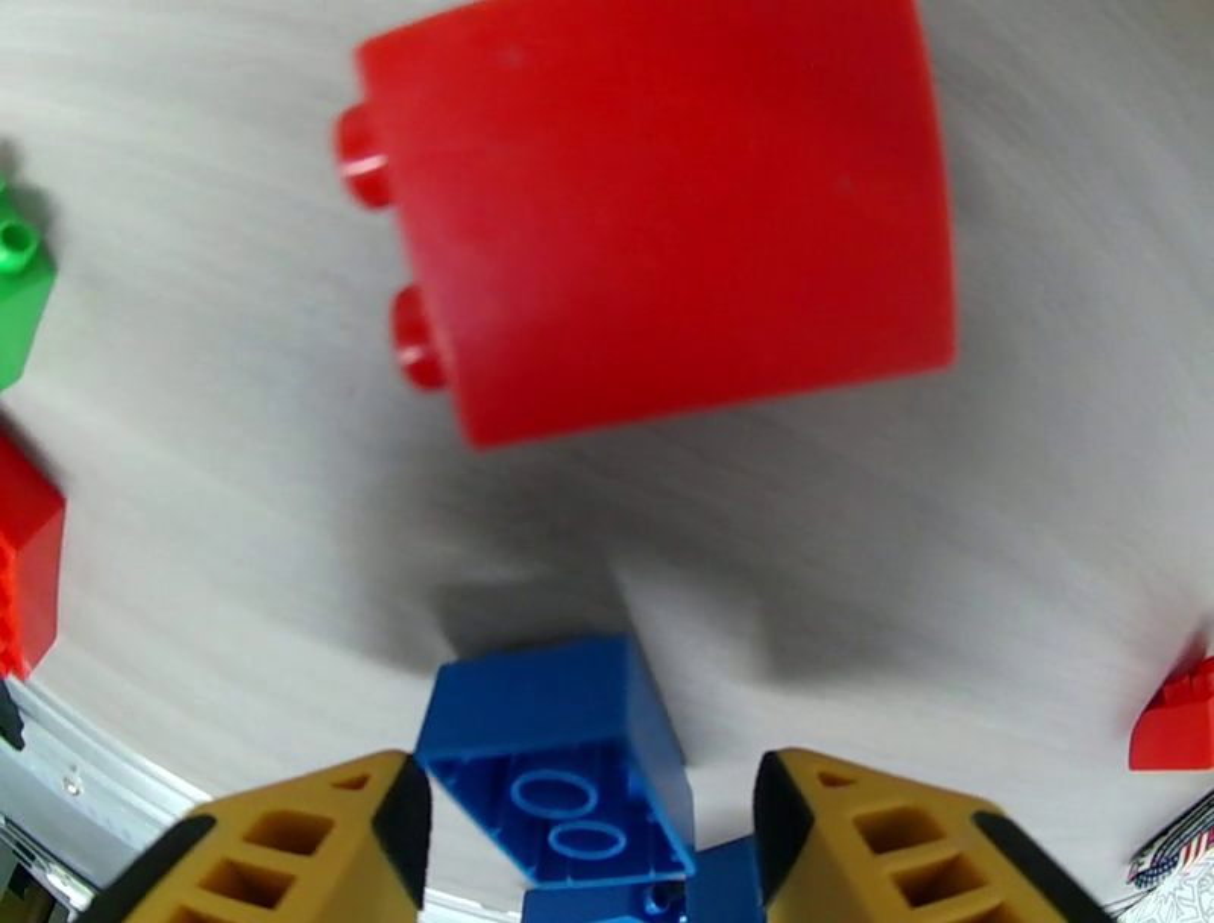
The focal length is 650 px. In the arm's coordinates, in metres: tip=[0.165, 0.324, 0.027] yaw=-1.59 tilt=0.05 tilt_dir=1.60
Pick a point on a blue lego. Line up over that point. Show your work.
Blue lego: at (554, 744)
Spot straight below the gripper: (615, 785)
Gap right in the picture ≈ -0.008 m
Gap up in the picture ≈ 0.017 m
Picture right, in the arm's axes = (cos(yaw), sin(yaw)) = (cos(-1.59), sin(-1.59)) = (-0.019, -1.000)
Picture up, in the arm's axes = (-sin(yaw), cos(yaw)) = (1.000, -0.019)
Move = gap right * picture right + gap up * picture up = -0.008 * (-0.019, -1.000) + 0.017 * (1.000, -0.019) = (0.017, 0.008) m
New position = tip + move = (0.165, 0.324) + (0.017, 0.008) = (0.182, 0.332) m
Distance to move = sqrt(0.017^2 + 0.008^2) = 0.019 m
Already lined up (within 0.02 m)? 0.019 < 0.02, so yes
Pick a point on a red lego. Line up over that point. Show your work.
Red lego: at (668, 207)
Spot straight below the gripper: (615, 785)
Gap right in the picture ≈ 0.003 m
Gap up in the picture ≈ 0.082 m
Picture right, in the arm's axes = (cos(yaw), sin(yaw)) = (cos(-1.59), sin(-1.59)) = (-0.019, -1.000)
Picture up, in the arm's axes = (-sin(yaw), cos(yaw)) = (1.000, -0.019)
Move = gap right * picture right + gap up * picture up = 0.003 * (-0.019, -1.000) + 0.082 * (1.000, -0.019) = (0.082, -0.005) m
New position = tip + move = (0.165, 0.324) + (0.082, -0.005) = (0.247, 0.319) m
Distance to move = sqrt(0.082^2 + (-0.005)^2) = 0.082 m
Already lined up (within 0.02 m)? 0.082 >= 0.02, so no
